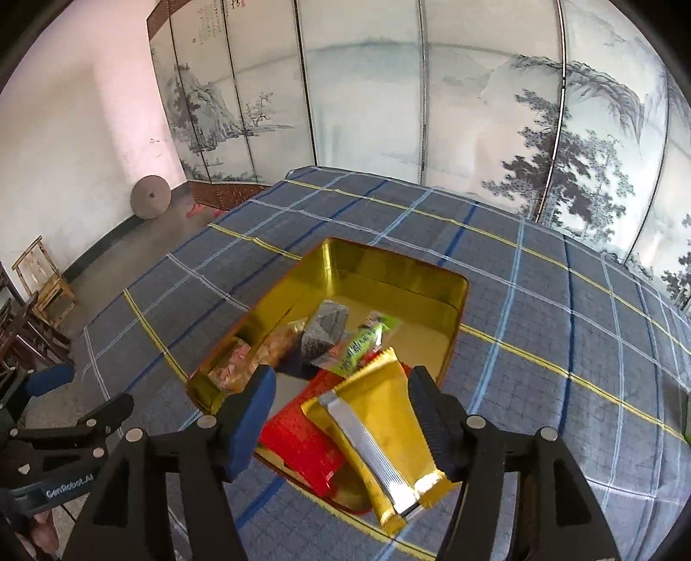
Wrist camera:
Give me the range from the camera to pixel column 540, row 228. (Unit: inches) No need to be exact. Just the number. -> 16
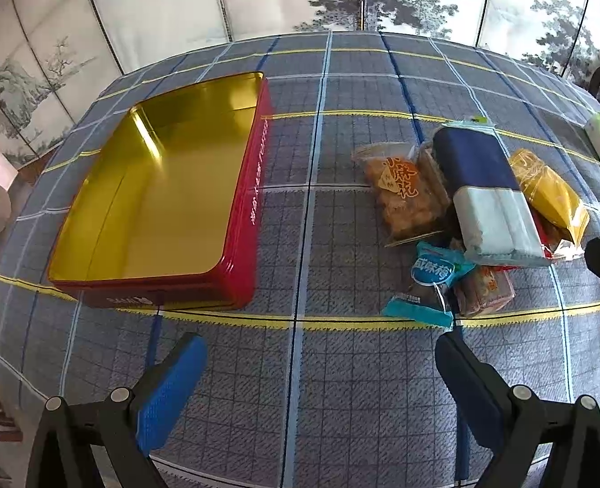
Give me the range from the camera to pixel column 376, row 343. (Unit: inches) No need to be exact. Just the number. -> 6
